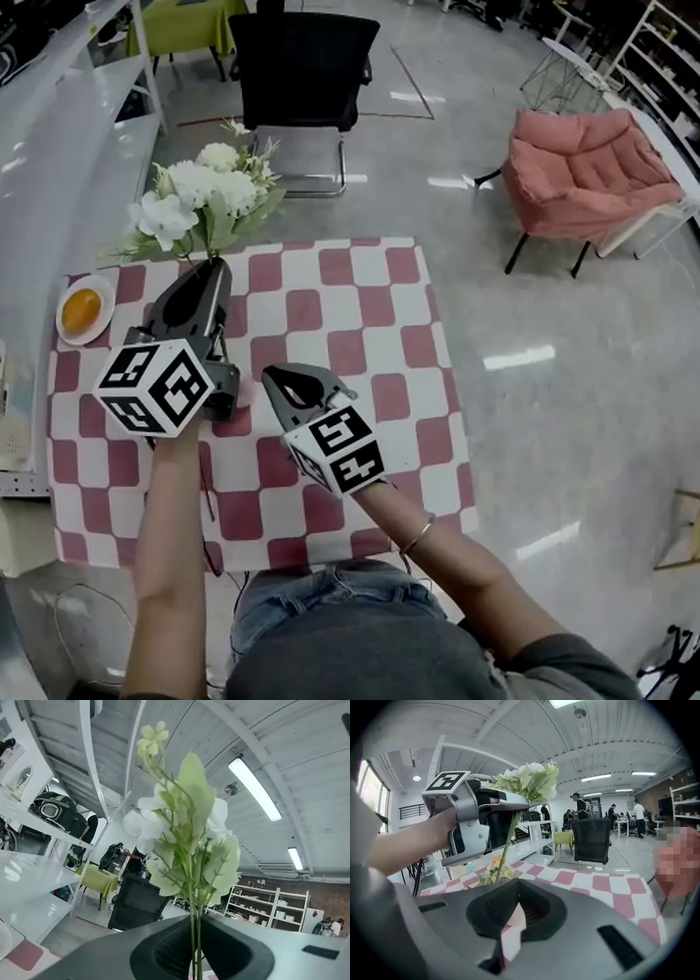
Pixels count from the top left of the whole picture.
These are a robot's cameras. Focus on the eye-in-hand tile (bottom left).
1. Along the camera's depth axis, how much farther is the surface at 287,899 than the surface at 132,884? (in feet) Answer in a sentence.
The depth gap between the surface at 132,884 and the farther surface at 287,899 is 4.3 ft.
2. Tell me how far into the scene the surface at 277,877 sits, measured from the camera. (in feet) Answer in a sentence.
The distance between the lens and the surface at 277,877 is 10.0 ft.
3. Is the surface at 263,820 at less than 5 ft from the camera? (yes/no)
no
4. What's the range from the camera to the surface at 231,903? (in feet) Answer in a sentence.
The surface at 231,903 is at a depth of 13.3 ft.
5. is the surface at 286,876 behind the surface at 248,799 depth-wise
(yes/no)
yes
